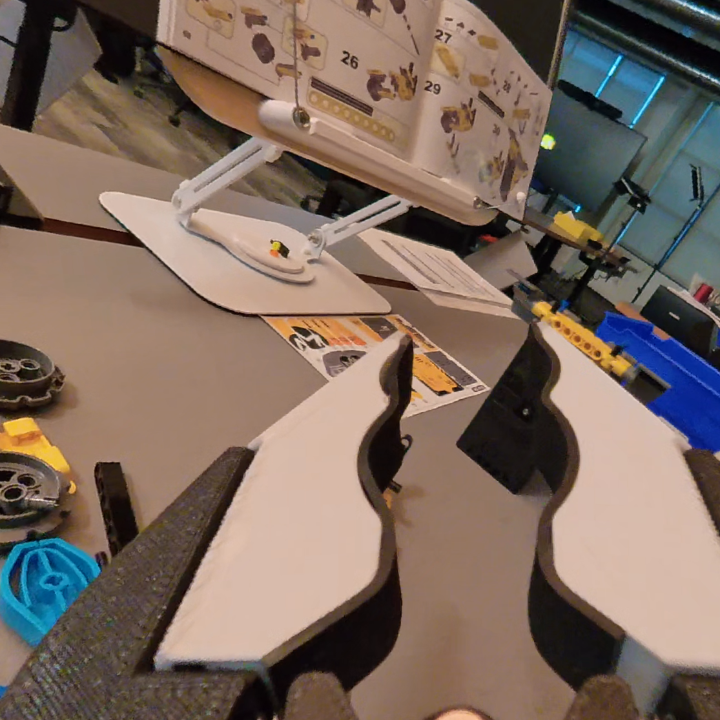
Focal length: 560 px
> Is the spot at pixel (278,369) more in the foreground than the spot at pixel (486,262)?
Yes
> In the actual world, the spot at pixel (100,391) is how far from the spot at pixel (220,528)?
232 millimetres
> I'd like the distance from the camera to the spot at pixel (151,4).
305 millimetres
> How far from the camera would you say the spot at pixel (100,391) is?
293 millimetres
